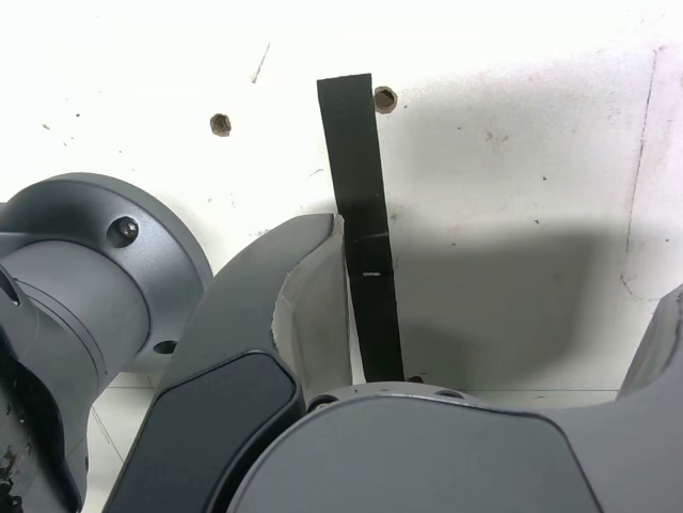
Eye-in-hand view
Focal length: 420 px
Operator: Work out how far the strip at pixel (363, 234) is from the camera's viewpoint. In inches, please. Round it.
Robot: Roughly 7in
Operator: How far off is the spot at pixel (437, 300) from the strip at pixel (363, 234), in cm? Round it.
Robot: Roughly 5cm
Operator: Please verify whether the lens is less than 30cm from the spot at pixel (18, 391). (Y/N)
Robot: Y
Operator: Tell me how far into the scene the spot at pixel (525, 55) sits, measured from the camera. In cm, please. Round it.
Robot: Roughly 14cm
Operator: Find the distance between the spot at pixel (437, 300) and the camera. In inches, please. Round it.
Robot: Roughly 7in
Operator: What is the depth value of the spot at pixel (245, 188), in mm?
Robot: Roughly 174mm
